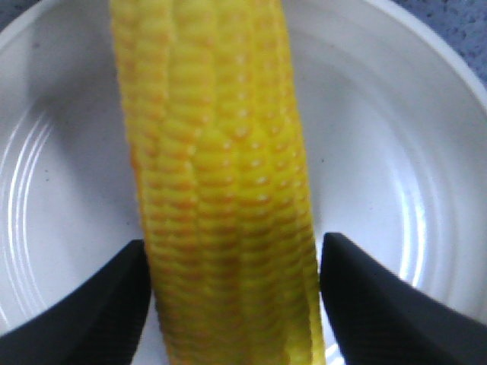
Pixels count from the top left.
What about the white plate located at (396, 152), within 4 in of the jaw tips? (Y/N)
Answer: Y
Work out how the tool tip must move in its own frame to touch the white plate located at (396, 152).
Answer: right: 2.0 in; up: 1.4 in; forward: 0.3 in
